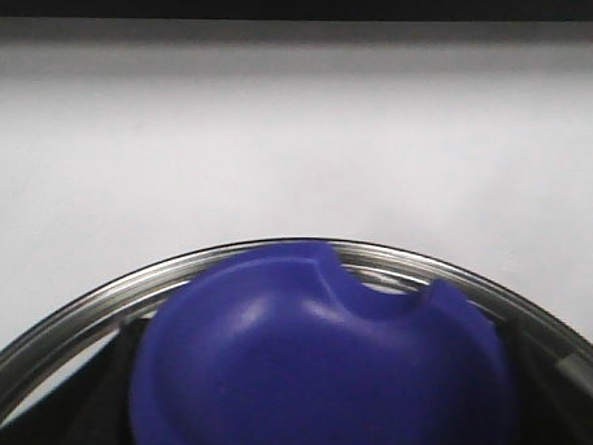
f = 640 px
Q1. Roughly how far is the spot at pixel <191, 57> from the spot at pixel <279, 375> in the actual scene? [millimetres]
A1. 293

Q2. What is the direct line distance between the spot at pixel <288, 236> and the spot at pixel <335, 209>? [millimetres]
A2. 36

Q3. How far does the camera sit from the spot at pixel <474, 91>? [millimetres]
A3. 409

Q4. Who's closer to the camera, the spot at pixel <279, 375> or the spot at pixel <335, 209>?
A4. spot at pixel <279, 375>

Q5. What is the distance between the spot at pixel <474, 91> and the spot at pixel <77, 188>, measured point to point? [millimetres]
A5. 255

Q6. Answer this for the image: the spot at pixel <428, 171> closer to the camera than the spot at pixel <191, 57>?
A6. nope

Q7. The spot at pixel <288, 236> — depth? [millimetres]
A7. 432

